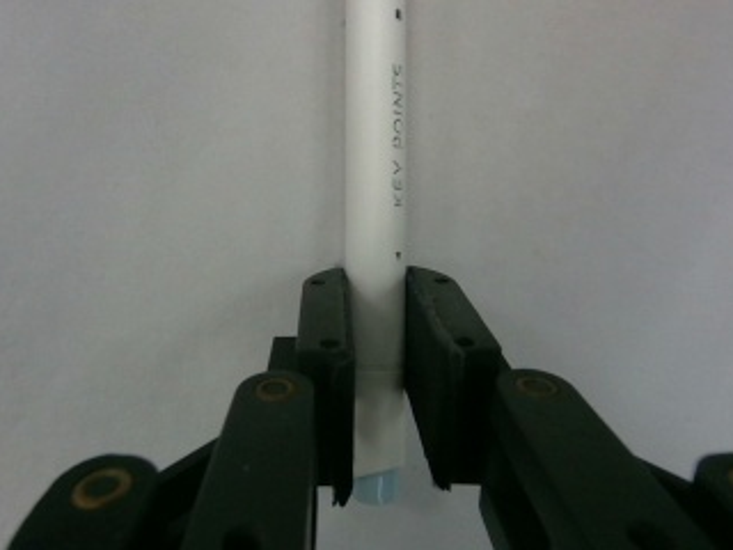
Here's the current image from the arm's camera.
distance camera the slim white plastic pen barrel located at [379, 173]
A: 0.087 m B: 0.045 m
A
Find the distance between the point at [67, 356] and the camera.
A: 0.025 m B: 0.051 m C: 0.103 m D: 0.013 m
C
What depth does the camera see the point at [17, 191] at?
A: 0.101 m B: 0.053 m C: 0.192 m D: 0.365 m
A
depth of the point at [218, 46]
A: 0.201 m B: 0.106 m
B
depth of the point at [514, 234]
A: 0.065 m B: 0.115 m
B
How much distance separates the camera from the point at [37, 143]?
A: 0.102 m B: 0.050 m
A
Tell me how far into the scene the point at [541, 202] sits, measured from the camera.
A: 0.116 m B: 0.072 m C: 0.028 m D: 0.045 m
A
